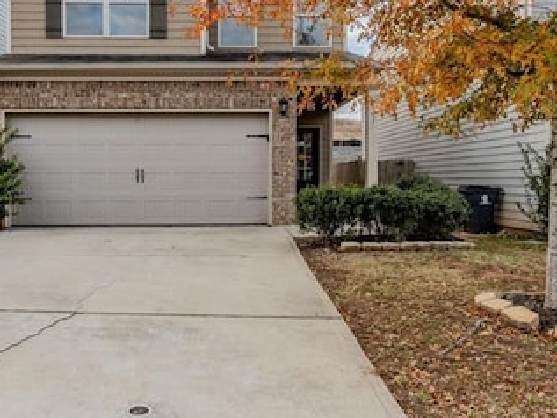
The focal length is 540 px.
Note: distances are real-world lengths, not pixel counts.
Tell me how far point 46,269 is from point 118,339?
9.51ft

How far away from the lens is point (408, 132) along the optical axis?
53.2 ft

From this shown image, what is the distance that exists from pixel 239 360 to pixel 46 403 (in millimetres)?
1293

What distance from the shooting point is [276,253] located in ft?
26.1

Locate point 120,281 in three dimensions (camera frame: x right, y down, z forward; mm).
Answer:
(-1778, 806, 6018)

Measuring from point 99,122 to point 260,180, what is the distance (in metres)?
3.42

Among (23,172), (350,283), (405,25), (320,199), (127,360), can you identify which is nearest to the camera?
(127,360)

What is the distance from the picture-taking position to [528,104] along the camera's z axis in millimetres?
4229

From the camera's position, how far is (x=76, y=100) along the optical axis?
33.7 feet

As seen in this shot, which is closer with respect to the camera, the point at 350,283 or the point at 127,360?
the point at 127,360

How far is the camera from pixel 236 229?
1049 cm

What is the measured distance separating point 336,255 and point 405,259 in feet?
3.18

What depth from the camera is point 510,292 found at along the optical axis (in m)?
5.82

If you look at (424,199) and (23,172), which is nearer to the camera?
(424,199)

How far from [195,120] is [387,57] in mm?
6346

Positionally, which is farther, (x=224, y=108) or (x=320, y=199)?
(x=224, y=108)

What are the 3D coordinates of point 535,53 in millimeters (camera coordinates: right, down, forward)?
(1832, -1127, 3988)

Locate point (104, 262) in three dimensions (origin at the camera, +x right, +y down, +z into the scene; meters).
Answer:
(-2.30, 0.70, 7.07)

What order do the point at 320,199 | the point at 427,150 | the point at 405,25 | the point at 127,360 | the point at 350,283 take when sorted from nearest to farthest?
the point at 127,360, the point at 405,25, the point at 350,283, the point at 320,199, the point at 427,150

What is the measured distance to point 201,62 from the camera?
10.5 metres

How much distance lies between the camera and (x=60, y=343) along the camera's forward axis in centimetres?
406

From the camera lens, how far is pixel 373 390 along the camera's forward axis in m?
3.49

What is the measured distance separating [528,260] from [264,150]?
5.12 metres
